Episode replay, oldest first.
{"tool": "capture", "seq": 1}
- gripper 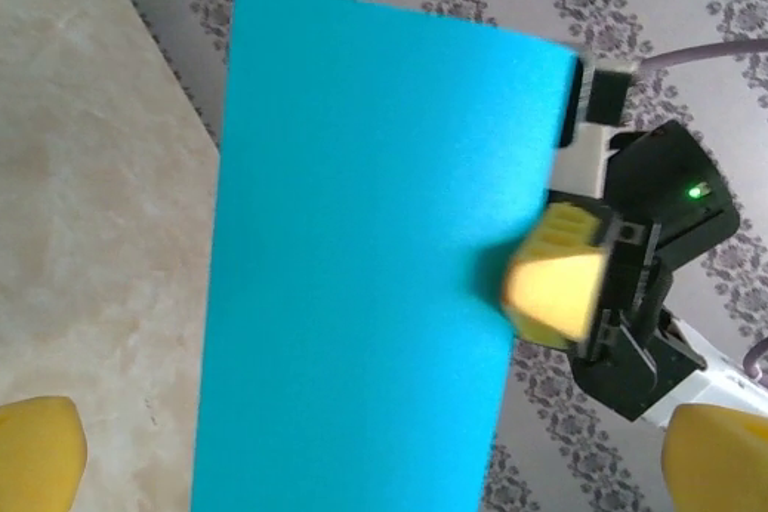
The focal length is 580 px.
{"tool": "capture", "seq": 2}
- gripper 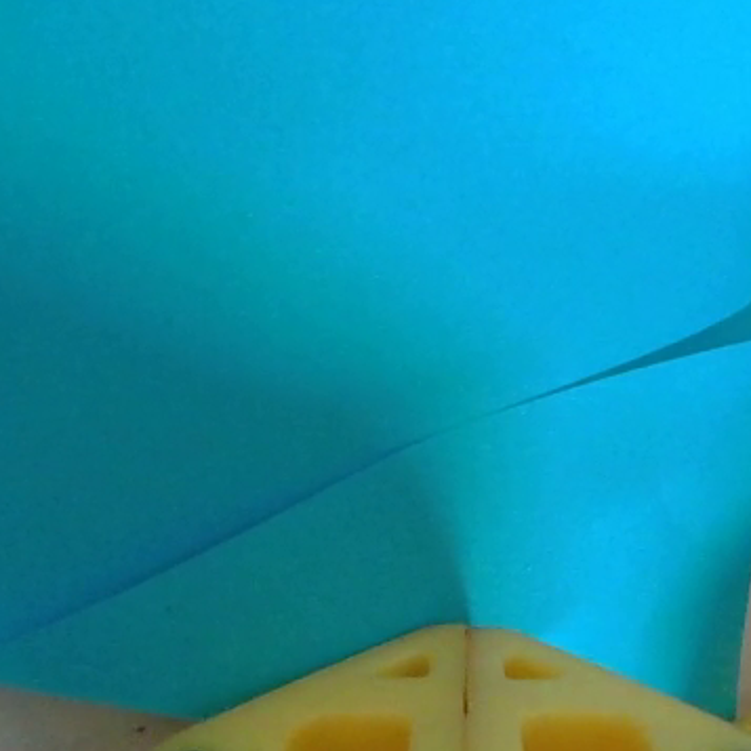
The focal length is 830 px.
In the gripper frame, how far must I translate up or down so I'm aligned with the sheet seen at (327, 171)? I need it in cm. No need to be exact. 6 up
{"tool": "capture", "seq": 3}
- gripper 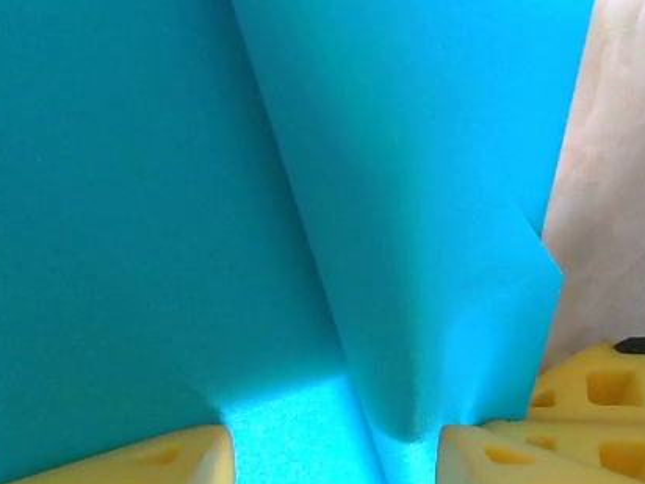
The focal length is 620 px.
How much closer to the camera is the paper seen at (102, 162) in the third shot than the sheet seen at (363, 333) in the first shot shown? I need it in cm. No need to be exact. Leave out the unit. 11
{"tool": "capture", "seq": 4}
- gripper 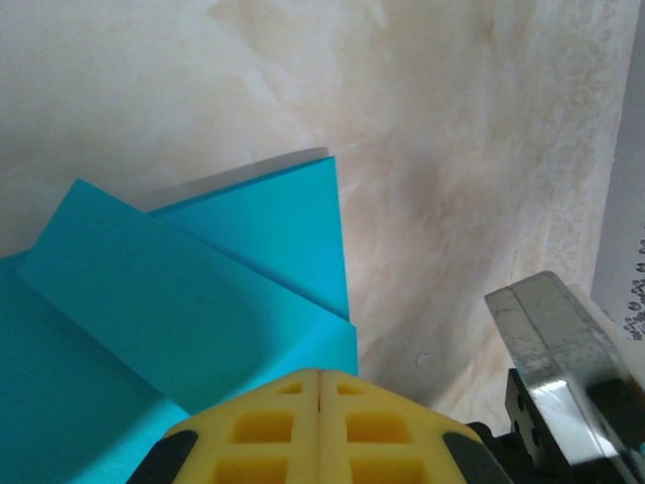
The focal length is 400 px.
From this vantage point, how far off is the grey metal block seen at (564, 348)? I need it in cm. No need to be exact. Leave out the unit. 10
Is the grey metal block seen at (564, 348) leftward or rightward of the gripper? right
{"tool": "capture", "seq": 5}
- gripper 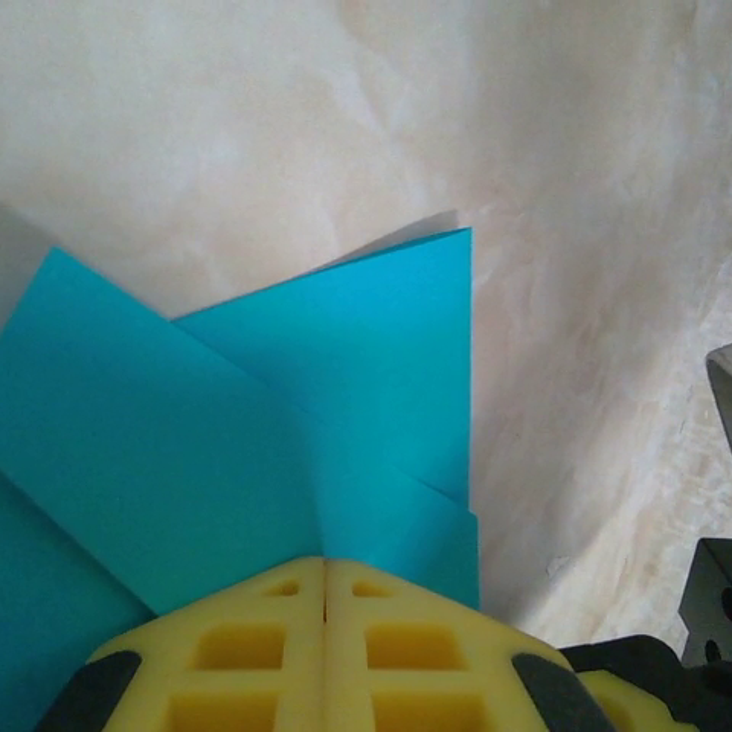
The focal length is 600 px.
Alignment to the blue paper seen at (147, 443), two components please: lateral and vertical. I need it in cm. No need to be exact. 2 to the left, 4 up
